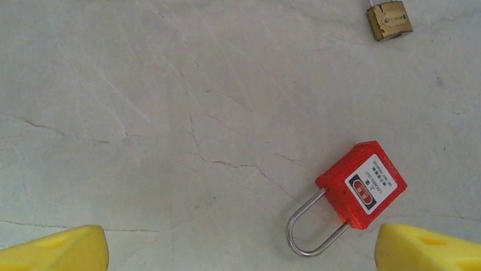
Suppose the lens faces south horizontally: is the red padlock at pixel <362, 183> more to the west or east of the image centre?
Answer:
west
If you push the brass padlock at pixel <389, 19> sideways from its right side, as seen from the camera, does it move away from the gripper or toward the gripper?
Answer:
toward the gripper
